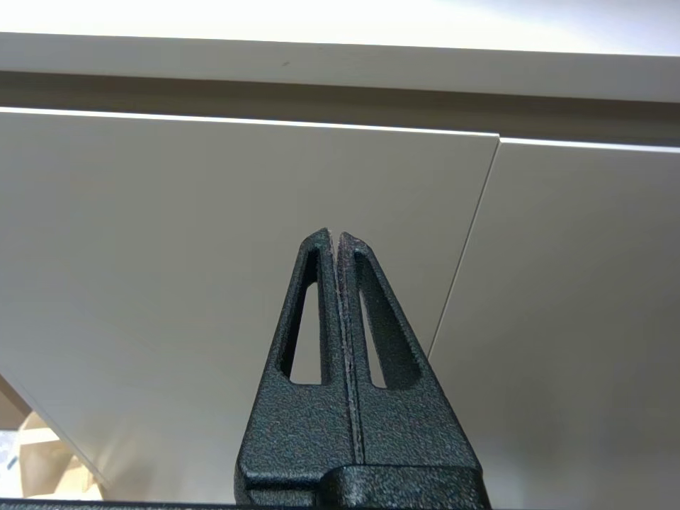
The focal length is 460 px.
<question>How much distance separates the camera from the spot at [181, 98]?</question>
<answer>28.7 cm</answer>
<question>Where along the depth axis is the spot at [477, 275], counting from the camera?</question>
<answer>37.3 cm</answer>
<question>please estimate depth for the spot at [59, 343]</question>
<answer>51.1 cm</answer>
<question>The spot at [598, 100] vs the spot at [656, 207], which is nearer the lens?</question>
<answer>The spot at [598, 100]</answer>
